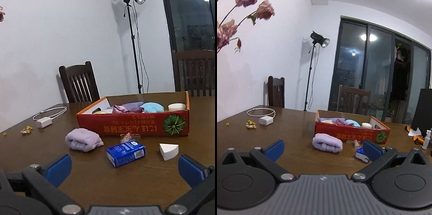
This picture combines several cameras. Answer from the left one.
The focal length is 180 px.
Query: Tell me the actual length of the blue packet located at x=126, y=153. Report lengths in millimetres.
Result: 79 mm
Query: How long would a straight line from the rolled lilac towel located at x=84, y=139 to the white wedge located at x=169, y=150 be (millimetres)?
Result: 207 mm
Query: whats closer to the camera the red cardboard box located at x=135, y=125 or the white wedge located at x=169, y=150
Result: the white wedge
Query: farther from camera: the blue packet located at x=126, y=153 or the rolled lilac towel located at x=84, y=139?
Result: the rolled lilac towel
